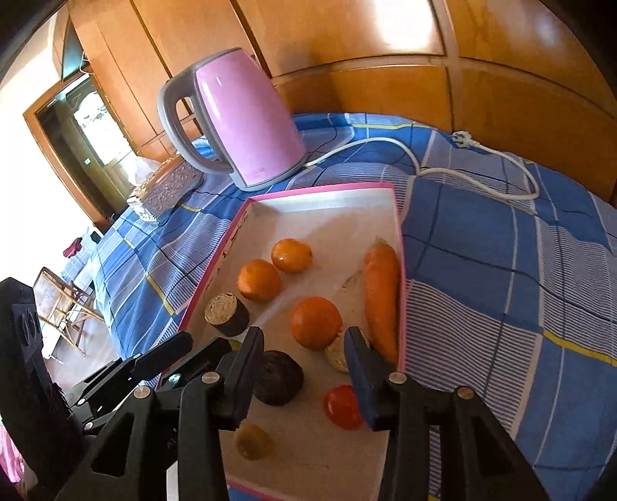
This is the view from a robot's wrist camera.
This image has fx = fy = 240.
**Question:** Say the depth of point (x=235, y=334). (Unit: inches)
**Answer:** 8.1 inches

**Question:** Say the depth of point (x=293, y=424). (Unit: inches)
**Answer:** 5.7 inches

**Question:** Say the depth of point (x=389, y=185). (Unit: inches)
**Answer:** 9.3 inches

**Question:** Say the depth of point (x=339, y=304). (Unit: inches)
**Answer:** 7.8 inches

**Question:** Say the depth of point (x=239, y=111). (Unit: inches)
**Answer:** 10.9 inches

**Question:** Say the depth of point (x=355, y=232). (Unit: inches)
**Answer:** 9.6 inches

